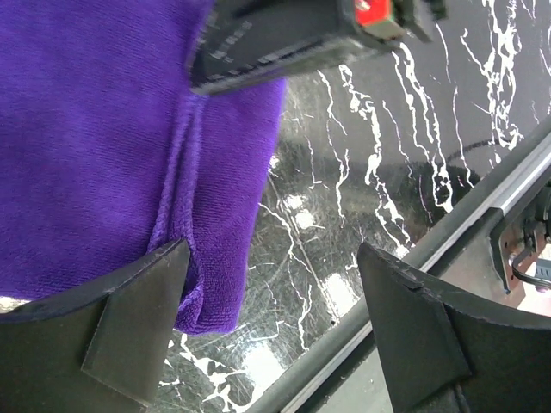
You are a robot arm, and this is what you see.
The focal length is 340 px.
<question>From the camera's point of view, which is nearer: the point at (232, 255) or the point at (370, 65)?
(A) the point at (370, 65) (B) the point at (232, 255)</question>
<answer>B</answer>
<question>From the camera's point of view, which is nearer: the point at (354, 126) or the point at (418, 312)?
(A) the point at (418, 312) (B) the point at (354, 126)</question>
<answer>A</answer>
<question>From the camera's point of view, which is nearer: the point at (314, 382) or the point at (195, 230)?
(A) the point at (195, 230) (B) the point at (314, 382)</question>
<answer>A</answer>
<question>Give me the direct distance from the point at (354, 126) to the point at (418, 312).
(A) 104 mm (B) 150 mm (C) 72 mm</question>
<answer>B</answer>
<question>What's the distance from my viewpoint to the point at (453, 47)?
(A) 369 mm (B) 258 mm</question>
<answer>B</answer>
